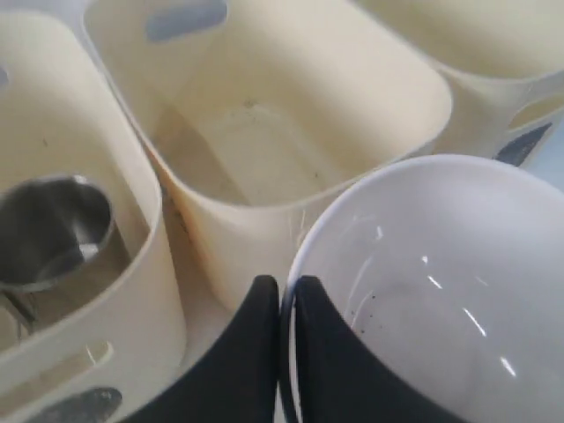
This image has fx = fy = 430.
Input: Would you say pixel (441, 25) or pixel (376, 248) is farther from the camera? Return JSON.
Output: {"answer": "pixel (441, 25)"}
Input: If I drew a straight line from pixel (529, 388) to pixel (293, 328), how long would it be? Give it in millimetres. A rough figure will do. Return JSON.
Output: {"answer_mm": 87}
Input: I'm wondering how far pixel (376, 248) is from pixel (441, 25). Give it in millimetres. A rough figure will do. Return JSON.
Output: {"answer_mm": 404}
Input: Is distance camera to pixel (52, 211) smaller than 170 millimetres? Return JSON.
Output: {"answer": false}
Input: how far behind pixel (256, 391), depth-wise, is pixel (293, 328)? Give it in millimetres. A rough figure will do. Return JSON.
Output: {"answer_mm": 37}
Input: Does pixel (529, 388) fall at a range of less than 300 millimetres from the camera? Return JSON.
Output: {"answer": true}
Input: How far does pixel (52, 211) sit from pixel (69, 39)? Give it in millimetres. A rough figure will do. Return JSON.
Output: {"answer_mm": 123}
Input: What's the depth to pixel (69, 39)? Give it in millimetres. A rough figure will do. Return JSON.
Output: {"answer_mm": 293}
